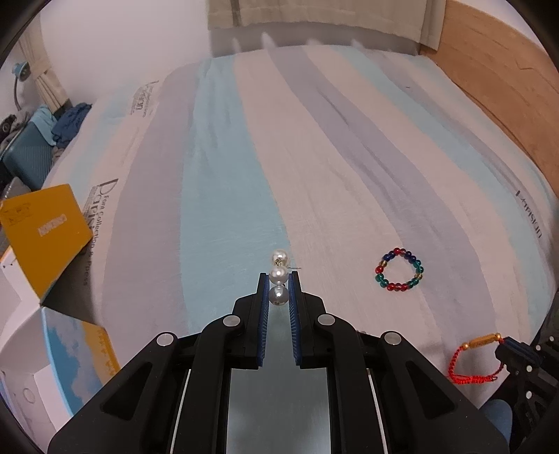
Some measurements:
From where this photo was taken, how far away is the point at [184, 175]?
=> 35.8 cm
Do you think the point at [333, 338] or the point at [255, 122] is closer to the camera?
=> the point at [333, 338]
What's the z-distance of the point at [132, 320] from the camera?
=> 21.9 cm
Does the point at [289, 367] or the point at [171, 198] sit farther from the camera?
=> the point at [171, 198]
